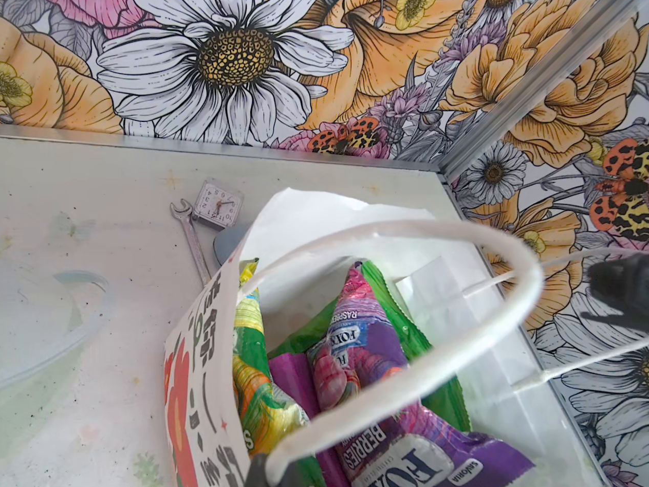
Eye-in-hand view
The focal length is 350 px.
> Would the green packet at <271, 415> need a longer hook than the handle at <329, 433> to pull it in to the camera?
yes
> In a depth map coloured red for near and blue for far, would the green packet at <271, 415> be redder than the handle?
no
